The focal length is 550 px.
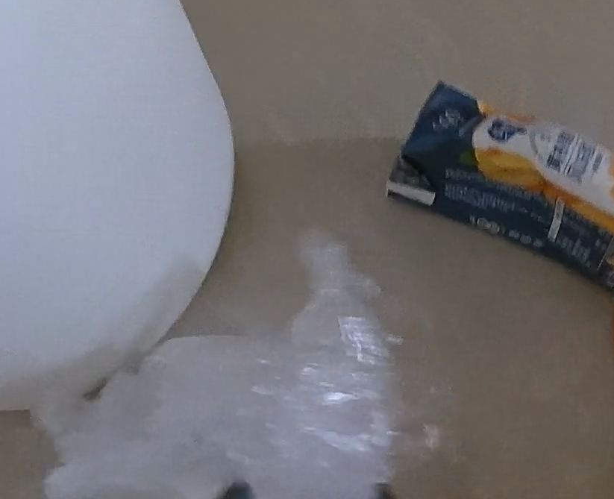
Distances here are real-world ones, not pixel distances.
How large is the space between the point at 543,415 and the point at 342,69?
7.74 inches

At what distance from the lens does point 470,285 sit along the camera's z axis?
0.227 metres

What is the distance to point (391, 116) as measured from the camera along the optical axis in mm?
266

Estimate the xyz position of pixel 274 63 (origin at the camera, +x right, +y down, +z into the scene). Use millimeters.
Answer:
(-18, -105, 294)

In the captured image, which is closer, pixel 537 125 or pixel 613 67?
pixel 537 125

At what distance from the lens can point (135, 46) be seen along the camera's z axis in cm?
13.6

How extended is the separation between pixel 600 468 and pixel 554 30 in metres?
0.230

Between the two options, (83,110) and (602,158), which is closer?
(83,110)

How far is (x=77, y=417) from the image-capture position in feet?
0.753

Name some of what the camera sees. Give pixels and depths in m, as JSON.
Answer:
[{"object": "floor", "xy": [374, 42], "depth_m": 0.287}, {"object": "blue carton", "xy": [533, 197], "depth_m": 0.195}]

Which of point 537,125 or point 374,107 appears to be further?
point 374,107

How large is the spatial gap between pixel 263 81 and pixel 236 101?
0.019 m

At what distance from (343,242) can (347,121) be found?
0.066 meters

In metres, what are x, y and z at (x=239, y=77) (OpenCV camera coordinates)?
(-0.037, -0.097, 0.295)

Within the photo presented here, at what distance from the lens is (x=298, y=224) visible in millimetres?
254

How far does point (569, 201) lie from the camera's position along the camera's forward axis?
0.181 m

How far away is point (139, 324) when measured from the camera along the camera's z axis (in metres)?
0.201

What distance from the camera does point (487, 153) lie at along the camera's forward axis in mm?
190
